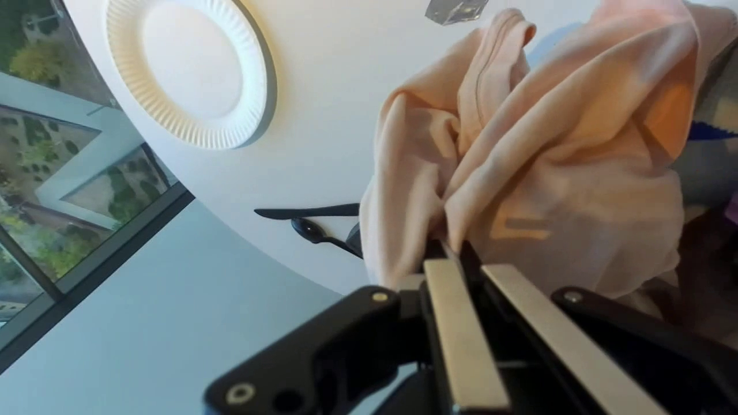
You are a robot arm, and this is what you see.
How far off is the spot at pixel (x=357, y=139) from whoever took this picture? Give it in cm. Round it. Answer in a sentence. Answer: The camera is separated from the spot at pixel (x=357, y=139) by 52 centimeters.
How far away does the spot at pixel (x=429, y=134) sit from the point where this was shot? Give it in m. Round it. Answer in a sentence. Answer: The camera is separated from the spot at pixel (x=429, y=134) by 0.17 meters.
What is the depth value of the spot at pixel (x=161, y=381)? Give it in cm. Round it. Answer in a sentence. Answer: The spot at pixel (x=161, y=381) appears at a camera distance of 108 centimeters.
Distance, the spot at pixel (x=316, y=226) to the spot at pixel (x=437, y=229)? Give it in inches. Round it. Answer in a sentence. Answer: In the real scene, the spot at pixel (x=316, y=226) and the spot at pixel (x=437, y=229) are separated by 19 inches, point to point.
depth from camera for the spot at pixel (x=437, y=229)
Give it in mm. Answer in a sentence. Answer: The spot at pixel (x=437, y=229) lies at roughly 162 millimeters from the camera.
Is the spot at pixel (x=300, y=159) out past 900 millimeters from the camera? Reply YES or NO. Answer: NO.
